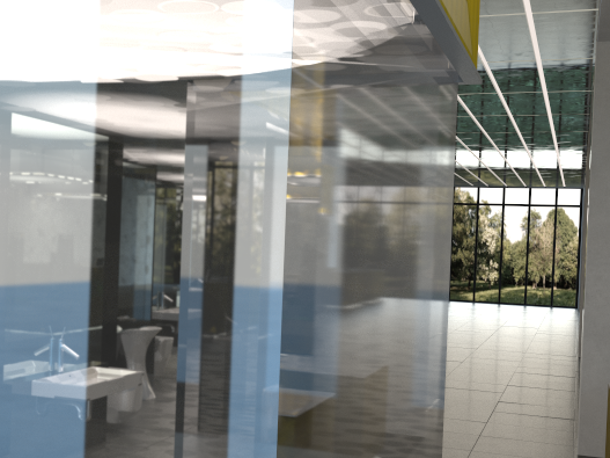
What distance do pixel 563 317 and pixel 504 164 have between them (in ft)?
28.5

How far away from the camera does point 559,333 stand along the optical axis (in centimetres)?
3499

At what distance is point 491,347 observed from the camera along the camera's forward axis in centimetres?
2849

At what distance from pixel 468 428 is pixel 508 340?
16.3 m

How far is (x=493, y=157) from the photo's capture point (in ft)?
119

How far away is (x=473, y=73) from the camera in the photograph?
7445mm

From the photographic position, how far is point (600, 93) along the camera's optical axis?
1383cm

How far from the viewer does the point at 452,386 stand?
19730 millimetres

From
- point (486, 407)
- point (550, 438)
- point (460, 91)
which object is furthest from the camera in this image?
point (460, 91)

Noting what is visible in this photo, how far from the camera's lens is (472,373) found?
72.3ft

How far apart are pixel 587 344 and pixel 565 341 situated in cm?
1860

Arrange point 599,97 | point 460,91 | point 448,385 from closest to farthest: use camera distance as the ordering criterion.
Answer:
point 599,97 → point 448,385 → point 460,91

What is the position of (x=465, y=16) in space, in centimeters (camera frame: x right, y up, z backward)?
(103, 141, -700)

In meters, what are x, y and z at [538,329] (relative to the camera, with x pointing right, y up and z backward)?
(7.75, -3.49, -36.07)

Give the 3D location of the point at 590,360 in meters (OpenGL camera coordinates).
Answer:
(3.59, -1.72, -13.77)

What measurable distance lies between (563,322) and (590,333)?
2748 cm

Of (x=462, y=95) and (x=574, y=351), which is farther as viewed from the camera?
(x=574, y=351)

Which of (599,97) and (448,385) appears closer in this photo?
(599,97)

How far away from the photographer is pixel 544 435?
1506cm

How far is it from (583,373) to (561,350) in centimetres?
1528

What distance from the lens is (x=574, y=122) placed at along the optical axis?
2647cm

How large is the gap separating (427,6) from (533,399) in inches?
564

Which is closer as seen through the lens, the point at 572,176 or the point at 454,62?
the point at 454,62
